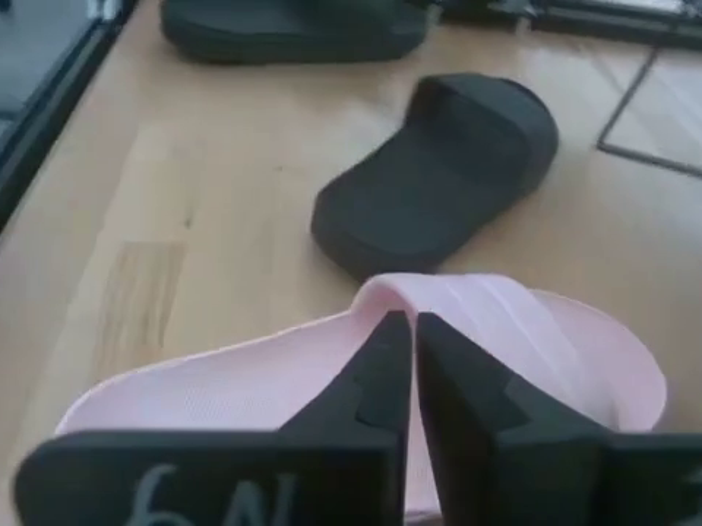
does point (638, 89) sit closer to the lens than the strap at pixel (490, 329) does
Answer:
nope
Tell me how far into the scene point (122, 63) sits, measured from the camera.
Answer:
about 38.3 cm
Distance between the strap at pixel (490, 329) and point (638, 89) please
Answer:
about 43.5 cm
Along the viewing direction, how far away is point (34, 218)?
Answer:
about 26.7 cm
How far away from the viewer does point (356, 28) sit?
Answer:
about 40.4 cm
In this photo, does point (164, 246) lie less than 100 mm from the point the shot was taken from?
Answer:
nope
